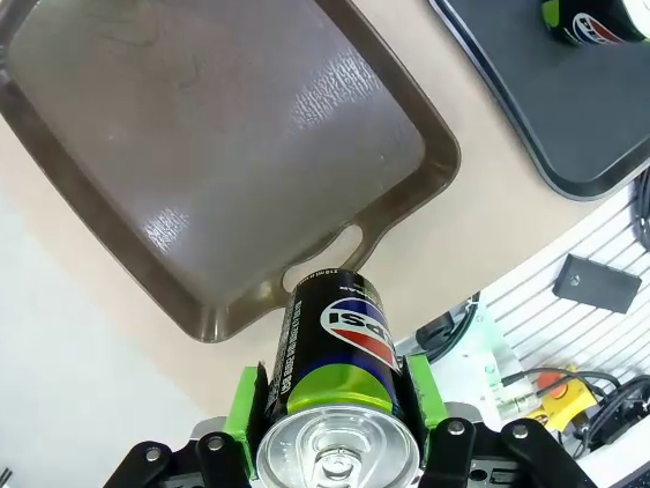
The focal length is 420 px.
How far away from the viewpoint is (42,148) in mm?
317

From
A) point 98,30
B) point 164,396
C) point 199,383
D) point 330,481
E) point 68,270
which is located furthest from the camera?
point 164,396

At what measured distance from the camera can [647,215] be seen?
1.499ft

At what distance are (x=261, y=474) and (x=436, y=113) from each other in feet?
0.851

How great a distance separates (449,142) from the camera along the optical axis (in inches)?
11.67

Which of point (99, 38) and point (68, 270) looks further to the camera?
point (68, 270)

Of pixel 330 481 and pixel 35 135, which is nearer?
pixel 330 481

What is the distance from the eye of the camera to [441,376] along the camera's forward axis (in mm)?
536

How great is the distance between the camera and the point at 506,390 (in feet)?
1.741

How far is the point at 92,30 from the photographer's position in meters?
0.289

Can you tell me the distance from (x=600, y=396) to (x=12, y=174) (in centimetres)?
87.8

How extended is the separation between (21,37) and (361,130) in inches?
13.26

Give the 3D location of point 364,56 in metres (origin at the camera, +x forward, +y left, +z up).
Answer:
(0.294, -0.030, 0.141)

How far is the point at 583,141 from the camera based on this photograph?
1.009 ft

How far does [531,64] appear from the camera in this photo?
288mm

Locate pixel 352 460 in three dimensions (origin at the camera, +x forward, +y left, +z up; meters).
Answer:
(0.105, -0.008, -0.059)

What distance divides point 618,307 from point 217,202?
0.574m

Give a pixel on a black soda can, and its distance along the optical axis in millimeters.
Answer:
(337, 361), 119 millimeters
